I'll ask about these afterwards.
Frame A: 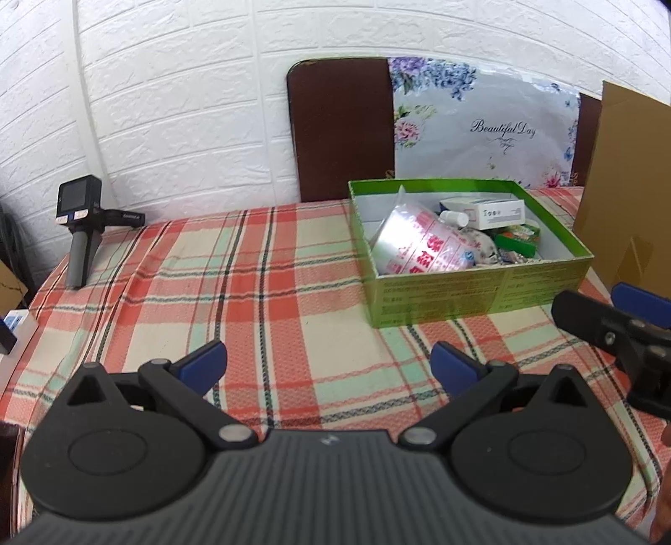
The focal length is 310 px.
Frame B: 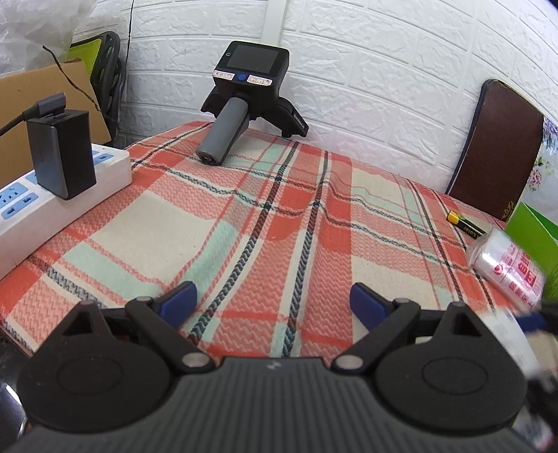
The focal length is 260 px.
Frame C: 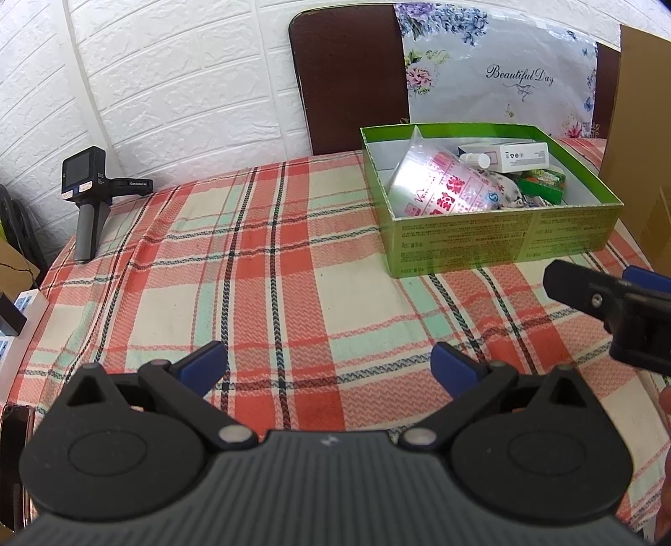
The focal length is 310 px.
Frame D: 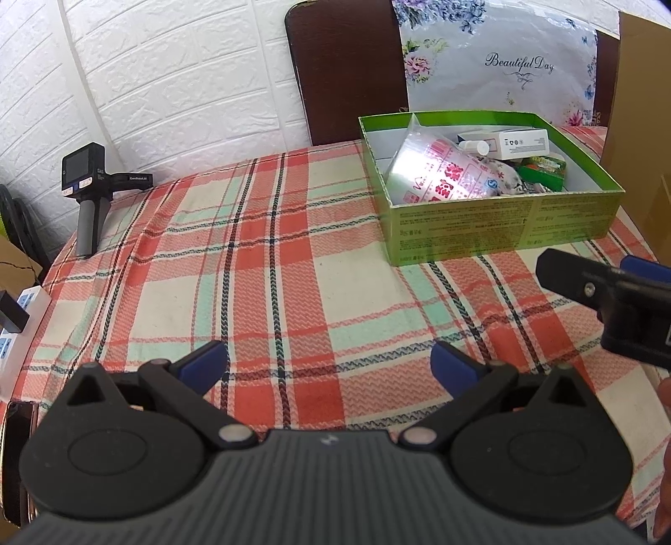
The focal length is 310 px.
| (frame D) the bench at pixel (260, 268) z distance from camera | 0.308 meters. |
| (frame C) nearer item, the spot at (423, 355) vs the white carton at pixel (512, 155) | The spot at (423, 355). |
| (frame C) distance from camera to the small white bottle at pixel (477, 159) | 0.283 meters. |
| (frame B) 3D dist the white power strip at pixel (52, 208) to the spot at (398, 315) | 0.212 meters. |
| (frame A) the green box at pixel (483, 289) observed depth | 0.280 meters. |
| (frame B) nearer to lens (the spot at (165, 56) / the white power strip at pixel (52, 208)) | The white power strip at pixel (52, 208). |
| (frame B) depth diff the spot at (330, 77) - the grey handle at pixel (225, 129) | 0.090 meters. |
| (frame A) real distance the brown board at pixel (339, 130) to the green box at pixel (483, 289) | 0.347 meters. |
